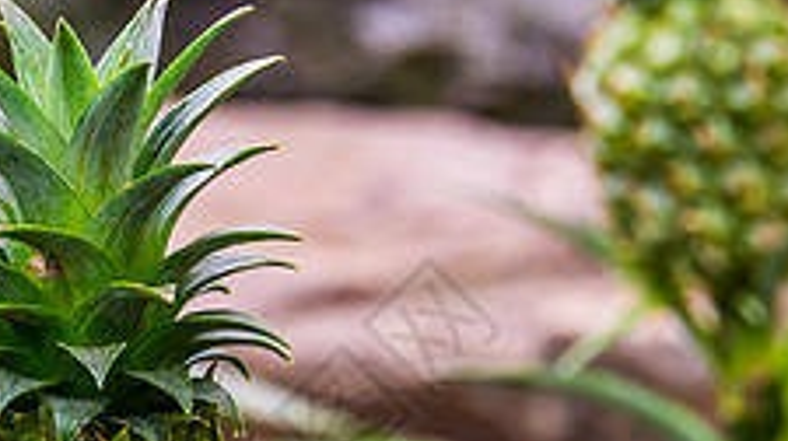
[request] Quick one: depth of the pineapple crown leaves at (82, 229)? (in meters) No need to be exact. Answer in JSON.
[reply] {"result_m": 0.64}
[request] I want to know how far the surface at (71, 208) is from the camera. (in meters) No need to be exact. Answer in JSON.
[reply] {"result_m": 0.64}
[request] What's the camera depth reading for the surface at (148, 278)? (in meters) No need to be exact. Answer in JSON.
[reply] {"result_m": 0.65}
[request] What distance is the surface at (103, 197) from the camera at? (in meters) No need to be exact. Answer in JSON.
[reply] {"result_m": 0.64}
[request] the depth at the surface at (106, 320)? (in meters) No need to be exact. Answer in JSON.
[reply] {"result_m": 0.64}
